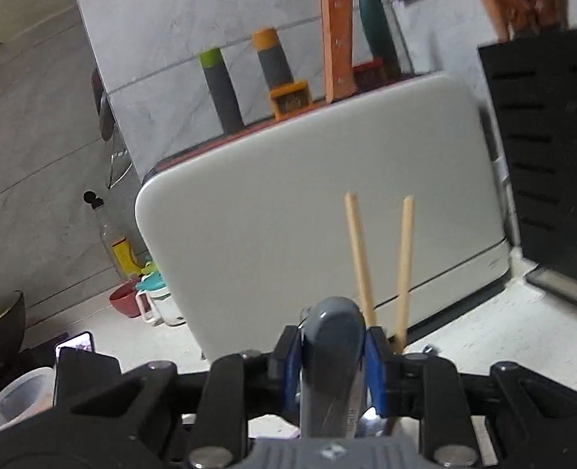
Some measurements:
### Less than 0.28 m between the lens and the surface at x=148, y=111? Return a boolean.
false

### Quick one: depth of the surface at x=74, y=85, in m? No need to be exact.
The camera is 0.87 m from the surface at x=74, y=85.

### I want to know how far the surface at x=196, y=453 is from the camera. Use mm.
It's 57 mm away.

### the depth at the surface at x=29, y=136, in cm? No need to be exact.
The surface at x=29, y=136 sits about 87 cm away.

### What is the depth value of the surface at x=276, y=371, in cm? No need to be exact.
About 10 cm.

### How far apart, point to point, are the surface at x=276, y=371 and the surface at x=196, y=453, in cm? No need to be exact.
roughly 4 cm

